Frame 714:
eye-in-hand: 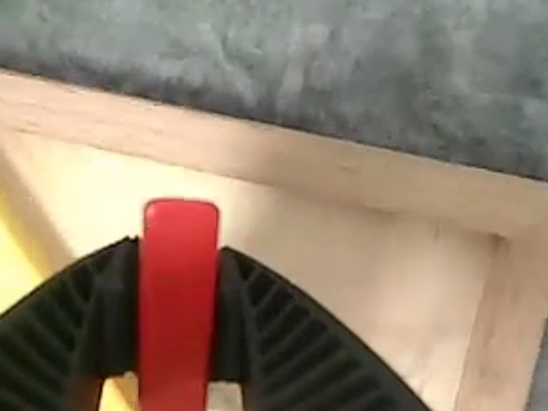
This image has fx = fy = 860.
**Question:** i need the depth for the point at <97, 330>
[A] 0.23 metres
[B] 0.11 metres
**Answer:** [B]

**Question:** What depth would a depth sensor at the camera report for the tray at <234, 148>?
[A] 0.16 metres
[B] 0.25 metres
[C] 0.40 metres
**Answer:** [A]

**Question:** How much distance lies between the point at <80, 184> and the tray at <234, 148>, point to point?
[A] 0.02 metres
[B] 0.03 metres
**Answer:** [B]

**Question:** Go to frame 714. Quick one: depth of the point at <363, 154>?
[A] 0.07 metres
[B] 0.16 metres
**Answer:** [B]

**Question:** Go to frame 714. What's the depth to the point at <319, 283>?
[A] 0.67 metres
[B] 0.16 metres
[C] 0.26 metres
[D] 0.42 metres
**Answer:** [B]

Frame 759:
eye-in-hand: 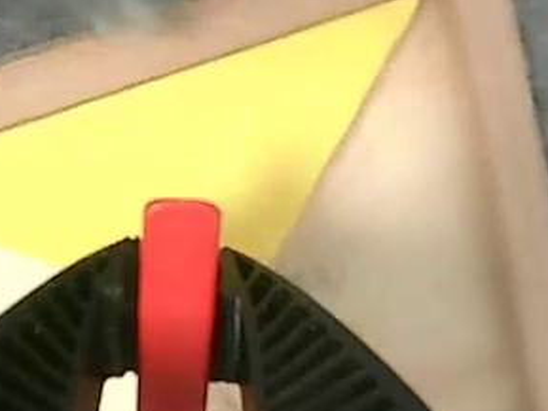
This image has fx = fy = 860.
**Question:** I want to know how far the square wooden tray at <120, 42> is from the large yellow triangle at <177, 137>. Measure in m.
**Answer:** 0.02 metres

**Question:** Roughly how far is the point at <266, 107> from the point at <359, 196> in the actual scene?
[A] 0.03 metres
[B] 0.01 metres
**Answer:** [A]

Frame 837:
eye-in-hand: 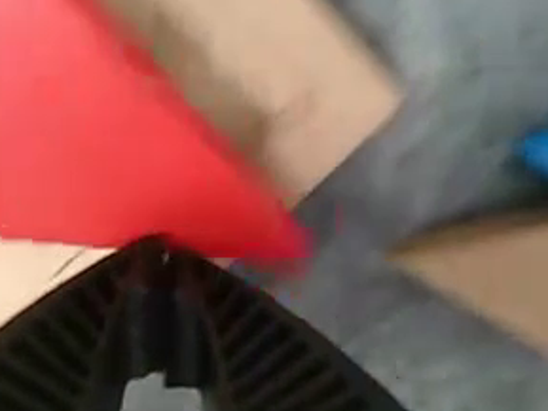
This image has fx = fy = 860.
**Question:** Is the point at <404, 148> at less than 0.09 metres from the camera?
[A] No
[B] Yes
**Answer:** [A]

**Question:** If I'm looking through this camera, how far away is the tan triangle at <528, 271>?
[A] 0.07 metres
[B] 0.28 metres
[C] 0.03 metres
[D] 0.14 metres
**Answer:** [D]

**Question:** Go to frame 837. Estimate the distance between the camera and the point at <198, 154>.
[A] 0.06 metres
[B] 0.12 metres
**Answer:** [B]

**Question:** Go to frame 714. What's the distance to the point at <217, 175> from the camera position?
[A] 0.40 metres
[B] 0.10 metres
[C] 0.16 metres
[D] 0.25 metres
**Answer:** [C]

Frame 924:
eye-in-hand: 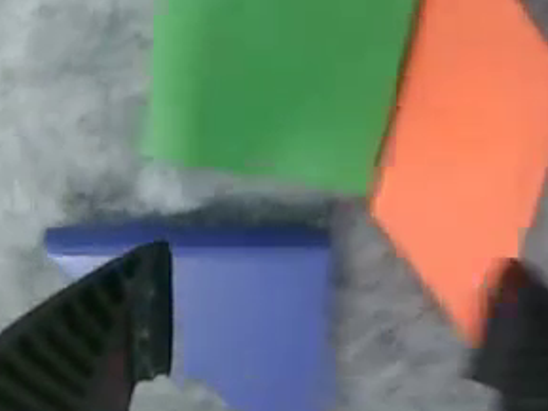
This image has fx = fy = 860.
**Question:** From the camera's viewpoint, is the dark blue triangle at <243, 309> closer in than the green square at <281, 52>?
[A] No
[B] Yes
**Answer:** [A]

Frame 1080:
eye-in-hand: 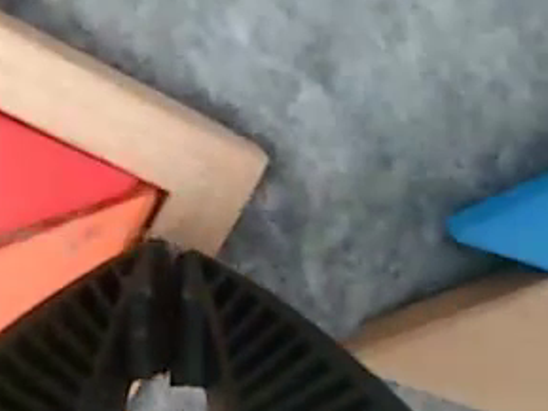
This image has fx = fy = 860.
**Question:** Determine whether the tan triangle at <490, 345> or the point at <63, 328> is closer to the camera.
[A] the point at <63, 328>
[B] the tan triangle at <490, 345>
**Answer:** [A]

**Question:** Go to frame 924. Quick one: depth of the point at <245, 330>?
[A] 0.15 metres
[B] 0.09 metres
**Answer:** [A]

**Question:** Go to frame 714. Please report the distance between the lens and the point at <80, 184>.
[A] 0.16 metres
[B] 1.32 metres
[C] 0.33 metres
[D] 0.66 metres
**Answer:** [A]

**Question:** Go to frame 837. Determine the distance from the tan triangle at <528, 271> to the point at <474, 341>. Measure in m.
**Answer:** 0.02 metres

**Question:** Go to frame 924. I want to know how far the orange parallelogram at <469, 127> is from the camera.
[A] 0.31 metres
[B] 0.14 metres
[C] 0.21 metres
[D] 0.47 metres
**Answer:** [B]

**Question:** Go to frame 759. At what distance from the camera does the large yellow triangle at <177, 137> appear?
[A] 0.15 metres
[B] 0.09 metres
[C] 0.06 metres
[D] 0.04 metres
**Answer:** [A]

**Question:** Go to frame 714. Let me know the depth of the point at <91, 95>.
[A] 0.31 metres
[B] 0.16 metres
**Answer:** [B]

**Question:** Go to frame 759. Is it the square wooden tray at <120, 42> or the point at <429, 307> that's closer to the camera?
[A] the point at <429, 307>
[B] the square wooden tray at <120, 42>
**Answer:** [B]

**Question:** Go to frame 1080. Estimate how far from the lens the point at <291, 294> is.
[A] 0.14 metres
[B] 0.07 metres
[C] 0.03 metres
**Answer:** [A]

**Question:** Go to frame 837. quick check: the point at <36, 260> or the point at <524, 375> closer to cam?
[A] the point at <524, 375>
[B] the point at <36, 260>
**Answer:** [B]

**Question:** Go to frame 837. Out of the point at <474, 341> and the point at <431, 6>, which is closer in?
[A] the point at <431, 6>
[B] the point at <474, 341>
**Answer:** [A]

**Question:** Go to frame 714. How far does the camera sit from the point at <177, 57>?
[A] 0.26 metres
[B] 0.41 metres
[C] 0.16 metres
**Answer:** [C]

